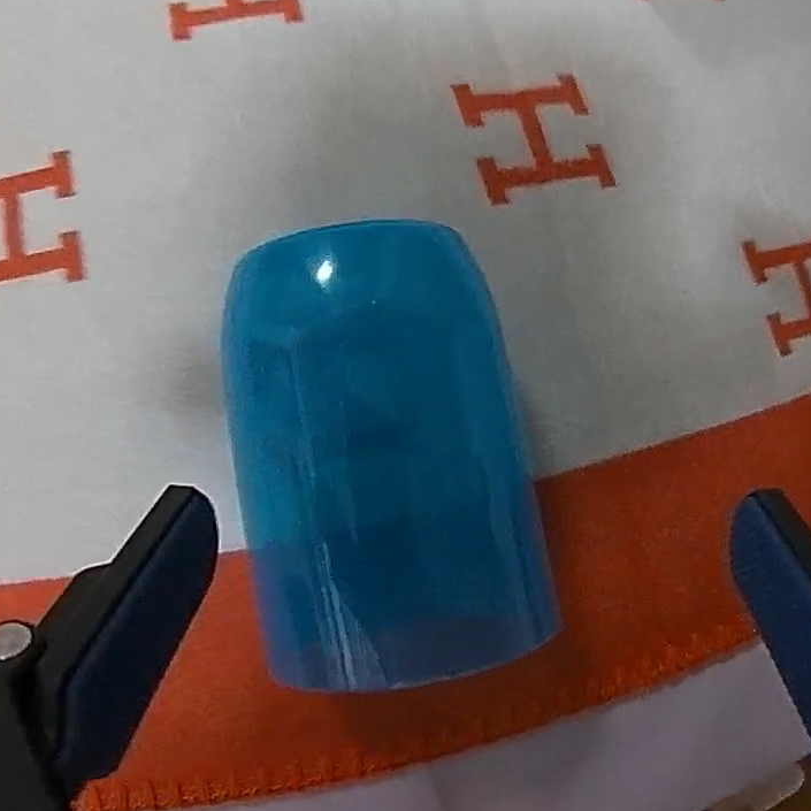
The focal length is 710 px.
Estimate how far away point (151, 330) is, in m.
0.20
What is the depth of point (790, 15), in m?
0.28
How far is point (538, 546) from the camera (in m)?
0.16
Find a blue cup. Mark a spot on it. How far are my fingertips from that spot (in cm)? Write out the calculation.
Where the fingertips would meet: pixel (463, 492), depth ~ 13.1 cm
Blue cup: pixel (382, 461), depth ~ 14.4 cm
Ahead = object depth - fingertip depth = 14.4 - 13.1 = 1.3 cm
Right of the fingertips ~ -1.7 cm
Down from the fingertips ~ -0.3 cm
Straight-line distance = sqrt(ahead**2 + right**2 + down**2) = sqrt(1.3**2 + (-1.7)**2 + (-0.3)**2) = 2.2 cm
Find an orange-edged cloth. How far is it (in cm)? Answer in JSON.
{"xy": [9, 8], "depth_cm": 20.3}
